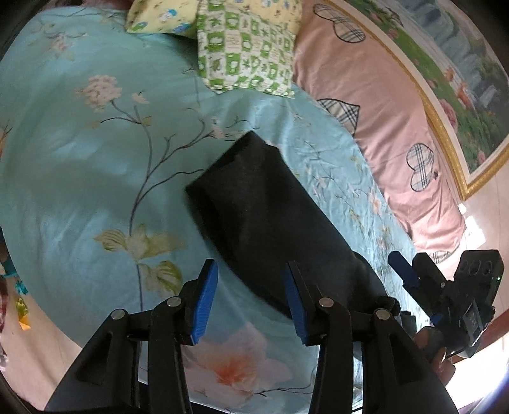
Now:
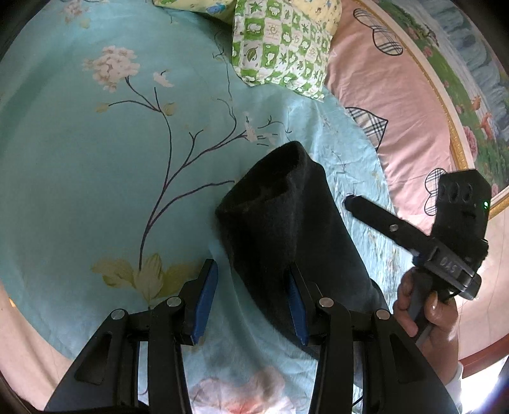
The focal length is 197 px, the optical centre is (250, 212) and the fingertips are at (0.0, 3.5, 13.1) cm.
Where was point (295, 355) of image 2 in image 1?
[277, 318]
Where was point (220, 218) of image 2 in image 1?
[189, 193]
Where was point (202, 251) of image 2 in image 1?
[177, 220]
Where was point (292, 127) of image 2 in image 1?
[260, 124]
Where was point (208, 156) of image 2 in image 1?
[180, 153]
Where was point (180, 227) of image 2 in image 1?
[160, 203]
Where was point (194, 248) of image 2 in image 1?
[171, 218]
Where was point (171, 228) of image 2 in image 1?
[153, 205]
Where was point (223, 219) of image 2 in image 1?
[191, 194]
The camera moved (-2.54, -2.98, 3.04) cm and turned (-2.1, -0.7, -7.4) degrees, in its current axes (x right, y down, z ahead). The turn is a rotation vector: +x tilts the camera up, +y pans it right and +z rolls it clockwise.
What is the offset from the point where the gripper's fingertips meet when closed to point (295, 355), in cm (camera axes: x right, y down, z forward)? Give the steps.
Match in image 1: (277, 318)
Lens distortion: too large to triangulate
Depth ≈ 13.3 cm
Right of the camera ≈ 3.8 cm
Down from the camera ≈ 12.2 cm
Offset = (right, down, depth) − fingertips = (3.8, 12.2, 13.3) − (0.0, 3.5, 13.1) = (3.8, 8.7, 0.2) cm
Between the fingers? no
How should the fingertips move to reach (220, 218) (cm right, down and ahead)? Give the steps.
Match in image 1: (189, 193)
Lens distortion: small
With the camera's turn undone = (189, 193) rotated by (2.1, 0.7, 7.4) degrees = (195, 178)
Disparity in y = 178 − 218 = -40 px
Pixels from centre = 178 − 212 = -34 px
Depth = (focal length × move down − pixels from centre × move ahead) ÷ disparity = (197 × (-2.98) − (-34) × 3.04) ÷ (-40) = (-587.06 − (-103.36)) ÷ (-40) = -483.7 ÷ (-40) = 12.1 cm
Right of the camera = (x − centre x) × depth ÷ focal length = (220 − 250) × 12.1 ÷ 197 = -1.8 cm
Down from the camera = (y − centre y) × depth ÷ focal length = (218 − 212) × 12.1 ÷ 197 = 0.4 cm
Offset = (right, down, depth) − fingertips = (-1.8, 0.4, 12.1) − (0.0, 3.5, 13.1) = (-1.8, -3.1, -1.0) cm
Between the fingers? no
